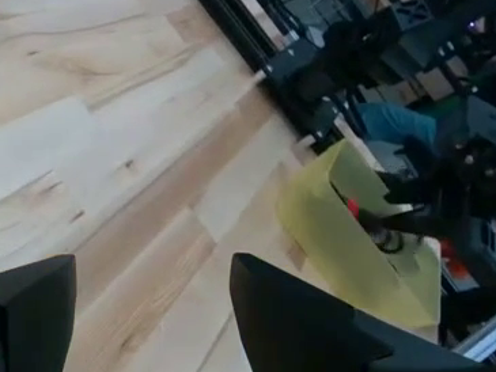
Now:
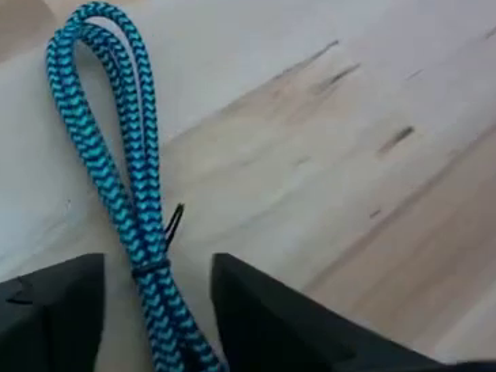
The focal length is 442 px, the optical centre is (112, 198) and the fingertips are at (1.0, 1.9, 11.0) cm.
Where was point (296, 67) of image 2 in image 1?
[32, 182]
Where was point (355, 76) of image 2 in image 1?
[60, 187]
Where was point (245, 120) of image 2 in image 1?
[8, 207]
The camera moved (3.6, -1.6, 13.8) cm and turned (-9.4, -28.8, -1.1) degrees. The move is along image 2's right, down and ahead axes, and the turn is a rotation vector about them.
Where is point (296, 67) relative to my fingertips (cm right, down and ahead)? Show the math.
Match in image 1: (32, 182)
Lens distortion: small, but the parallax is too slight for a reliable depth
Estimated depth: about 13.5 cm
Right of the camera = (x - centre x) * depth / focal length = (296 - 112) * 13.5 / 442 = 5.6 cm
Down from the camera = (y - centre y) * depth / focal length = (67 - 198) * 13.5 / 442 = -4.0 cm
Offset = (right, down, depth) - fingertips = (5.6, -4.0, 13.5) - (1.0, 1.9, 11.0) = (4.6, -5.9, 2.5) cm
Is that point where the fingertips would close? no
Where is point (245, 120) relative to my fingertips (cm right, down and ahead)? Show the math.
Match in image 1: (8, 207)
Lens distortion: small, but the parallax is too slight for a reliable depth
Estimated depth: about 12.7 cm
Right of the camera = (x - centre x) * depth / focal length = (245 - 112) * 12.7 / 442 = 3.8 cm
Down from the camera = (y - centre y) * depth / focal length = (120 - 198) * 12.7 / 442 = -2.2 cm
Offset = (right, down, depth) - fingertips = (3.8, -2.2, 12.7) - (1.0, 1.9, 11.0) = (2.8, -4.1, 1.7) cm
Is that point where the fingertips would close? no
